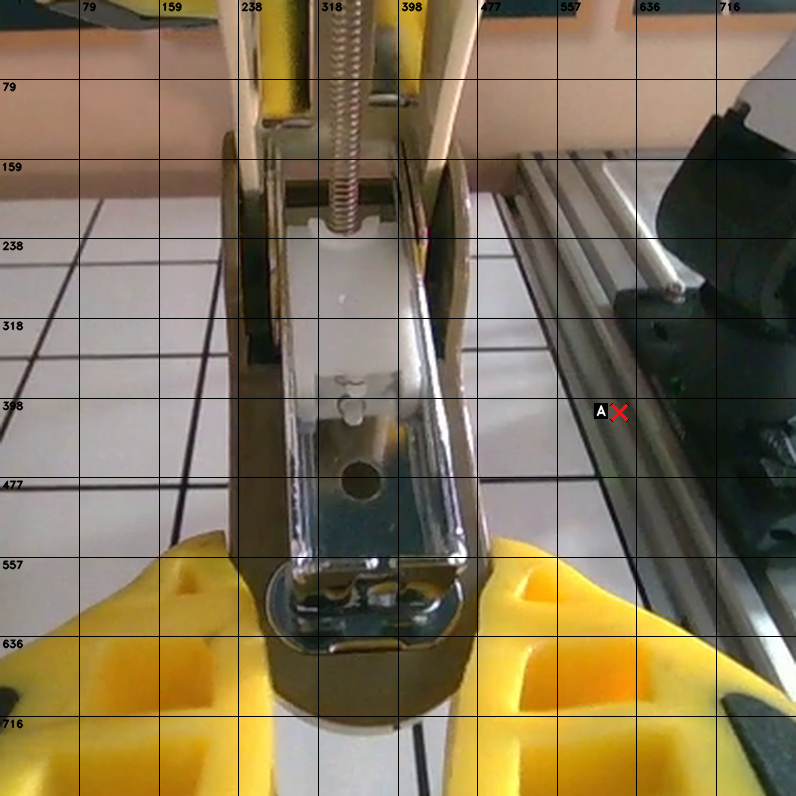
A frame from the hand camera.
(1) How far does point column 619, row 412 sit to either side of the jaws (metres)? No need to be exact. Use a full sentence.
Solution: Lining my fingers up with point column 619, row 412 takes a sideways move of 0.15 meters to the right.
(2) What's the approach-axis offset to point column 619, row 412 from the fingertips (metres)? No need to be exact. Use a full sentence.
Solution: For the fingertips to be even with point column 619, row 412, the arm must advance 0.30 meters.
